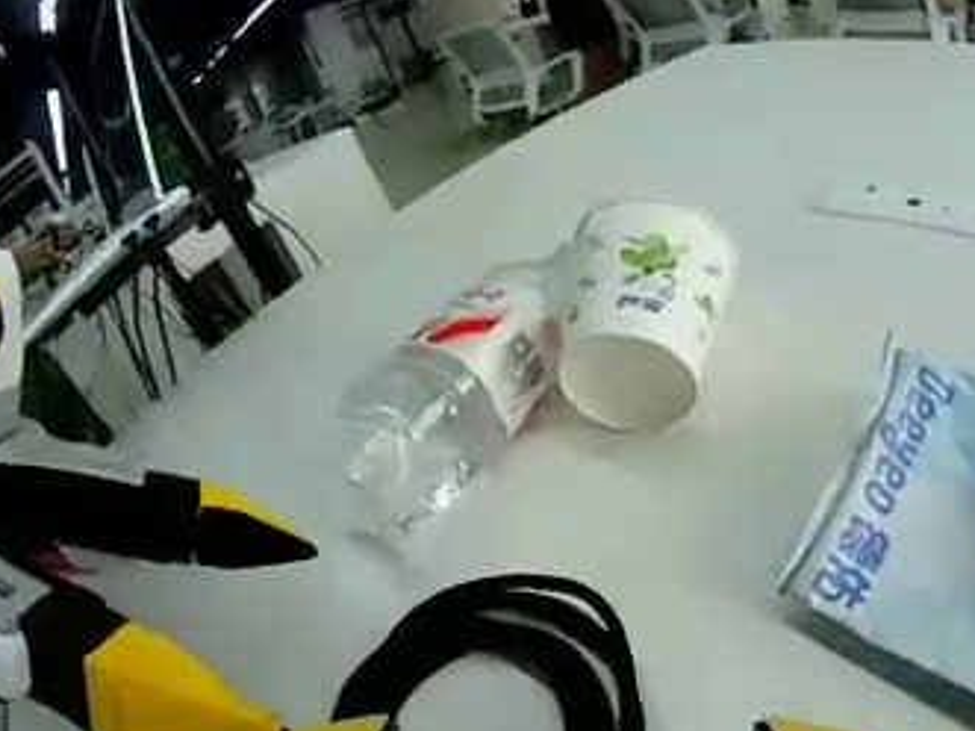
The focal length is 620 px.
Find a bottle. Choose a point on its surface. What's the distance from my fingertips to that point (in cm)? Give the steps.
Where the fingertips would meet: at (613, 698), depth: about 12.8 cm
Bottle: at (434, 414), depth: about 22.8 cm
Forward = object depth - fingertip depth = 22.8 - 12.8 = 10.0 cm
Right of the fingertips: about -5.9 cm
Down from the fingertips: about -6.7 cm
Straight-line distance = sqrt(forward^2 + right^2 + down^2) = sqrt(10.0^2 + (-5.9)^2 + (-6.7)^2) = 13.4 cm
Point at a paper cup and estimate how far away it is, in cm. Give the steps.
Position in the image: (643, 266)
Edge pixels: (565, 313), (721, 317)
Size in pixels = sqrt((721 - 565)^2 + (317 - 313)^2) = 156 px
True size: about 6.0 cm
Distance from the camera = focal length * true size / size in pixels = 620 * 6.0 / 156 = 23.8 cm
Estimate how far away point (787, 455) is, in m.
0.211
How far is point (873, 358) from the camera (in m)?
0.230
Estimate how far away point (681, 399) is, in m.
0.224
